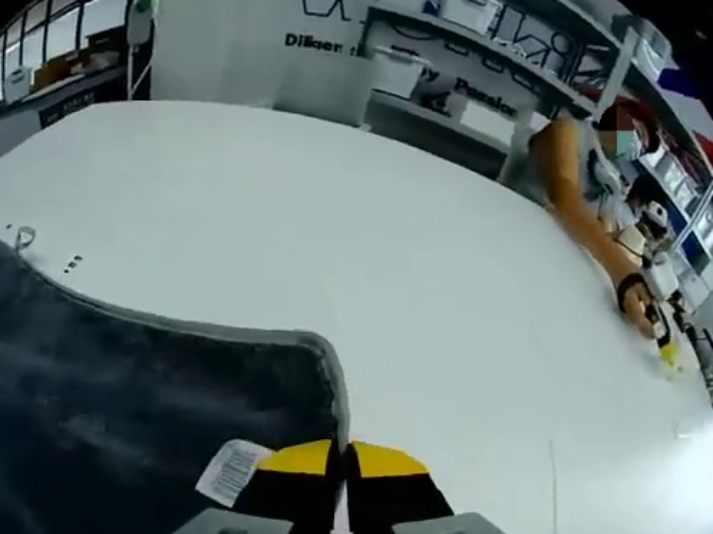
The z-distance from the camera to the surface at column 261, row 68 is 1.79 metres.
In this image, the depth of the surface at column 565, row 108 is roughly 1.70 metres.
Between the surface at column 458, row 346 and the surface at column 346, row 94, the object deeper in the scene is the surface at column 346, row 94.
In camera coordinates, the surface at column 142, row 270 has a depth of 0.22 metres.
